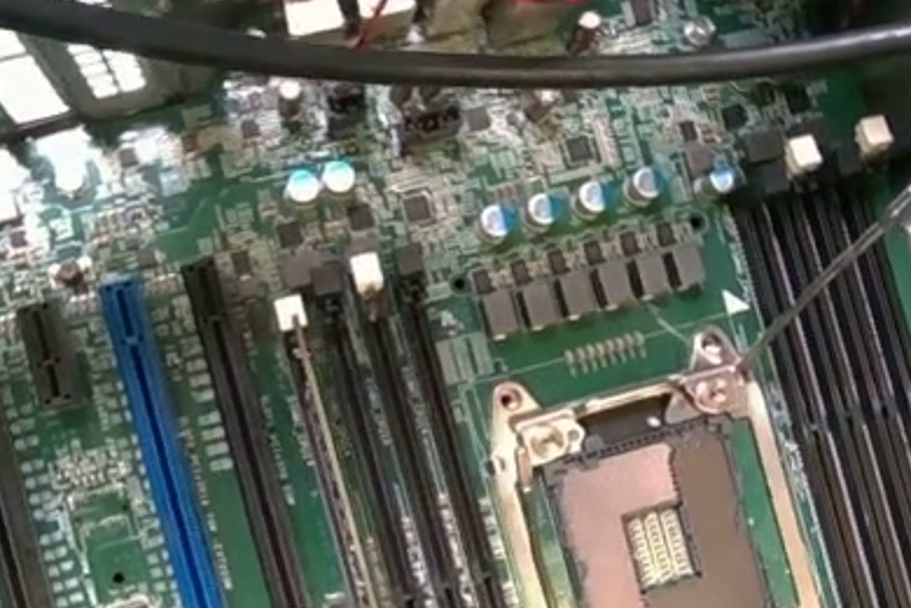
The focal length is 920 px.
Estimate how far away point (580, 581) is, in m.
0.238
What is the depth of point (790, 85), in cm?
25.1
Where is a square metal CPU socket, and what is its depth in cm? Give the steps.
Position in the image: (655, 553)
Edge pixels: (516, 584), (794, 511)
Span in pixels = sqrt((794 - 516)^2 + (584 - 511)^2) = 287 px
Physical span: about 7.8 cm
Distance from the camera = focal length * physical span / span in pixels = 920 * 7.8 / 287 = 25.0 cm
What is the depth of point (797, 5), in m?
0.251
